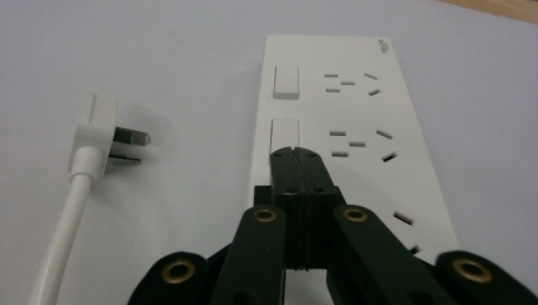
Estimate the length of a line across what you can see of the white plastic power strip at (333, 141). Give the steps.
Physical size ≈ 8.3 cm
Endpoints: (256, 133), (427, 152)
Size in the image = √((427 - 256)² + (152 - 133)²) = 172 px
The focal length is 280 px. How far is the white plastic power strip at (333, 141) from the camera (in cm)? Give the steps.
Distance from the camera = focal length · physical size / size in the image = 280 · 8.3 / 172 = 13.5 cm
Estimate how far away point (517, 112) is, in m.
0.177
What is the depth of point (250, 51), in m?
0.217
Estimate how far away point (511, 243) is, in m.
0.130
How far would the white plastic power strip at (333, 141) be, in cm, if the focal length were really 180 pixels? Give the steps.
Distance from the camera = focal length · physical size / size in the image = 180 · 8.3 / 172 = 8.7 cm
